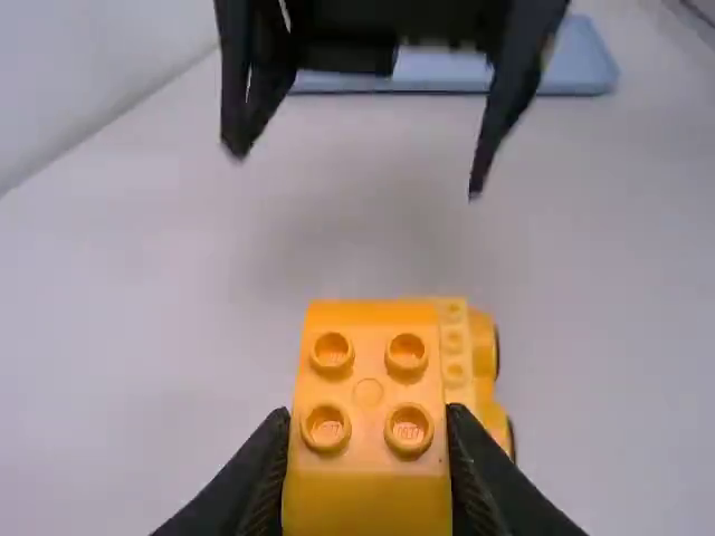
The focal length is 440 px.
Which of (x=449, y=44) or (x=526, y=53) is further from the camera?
(x=449, y=44)

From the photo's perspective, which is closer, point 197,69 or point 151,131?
point 151,131

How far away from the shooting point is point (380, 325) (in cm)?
9.9

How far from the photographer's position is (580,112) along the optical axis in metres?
0.415

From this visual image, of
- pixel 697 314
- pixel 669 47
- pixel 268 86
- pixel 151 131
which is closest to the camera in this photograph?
pixel 268 86

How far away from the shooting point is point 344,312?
0.103 metres

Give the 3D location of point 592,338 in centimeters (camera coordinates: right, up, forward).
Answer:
(11.6, -3.4, 22.4)

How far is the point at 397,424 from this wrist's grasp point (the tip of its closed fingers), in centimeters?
1.1

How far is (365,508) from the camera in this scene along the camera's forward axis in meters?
0.079

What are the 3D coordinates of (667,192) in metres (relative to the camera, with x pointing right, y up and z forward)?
(0.216, 0.057, 0.310)

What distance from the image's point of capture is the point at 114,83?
0.515 m

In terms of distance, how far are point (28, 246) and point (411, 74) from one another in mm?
403

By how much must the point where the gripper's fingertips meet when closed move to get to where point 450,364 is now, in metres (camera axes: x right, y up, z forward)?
(0.032, -0.002, 0.076)

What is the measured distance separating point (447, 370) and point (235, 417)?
4.17 inches

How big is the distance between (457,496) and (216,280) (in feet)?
0.756

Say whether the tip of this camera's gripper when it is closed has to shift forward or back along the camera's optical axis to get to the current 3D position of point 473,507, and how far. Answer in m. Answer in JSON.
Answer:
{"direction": "back", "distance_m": 0.026}

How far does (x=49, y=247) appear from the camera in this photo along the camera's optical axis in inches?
12.61

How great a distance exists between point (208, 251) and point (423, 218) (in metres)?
0.152

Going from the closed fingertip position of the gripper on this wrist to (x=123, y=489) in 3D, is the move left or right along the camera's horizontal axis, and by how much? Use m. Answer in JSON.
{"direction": "left", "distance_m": 0.105}

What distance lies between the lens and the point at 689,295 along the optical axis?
9.45 inches

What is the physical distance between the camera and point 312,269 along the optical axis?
10.95 inches

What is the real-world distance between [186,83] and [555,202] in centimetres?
49.5

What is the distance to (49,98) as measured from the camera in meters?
0.442

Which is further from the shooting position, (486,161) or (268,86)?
(268,86)

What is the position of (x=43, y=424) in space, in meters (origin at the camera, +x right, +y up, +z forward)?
(-0.158, -0.074, 0.210)

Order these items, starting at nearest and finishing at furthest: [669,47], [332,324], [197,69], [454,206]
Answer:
[332,324] → [454,206] → [669,47] → [197,69]
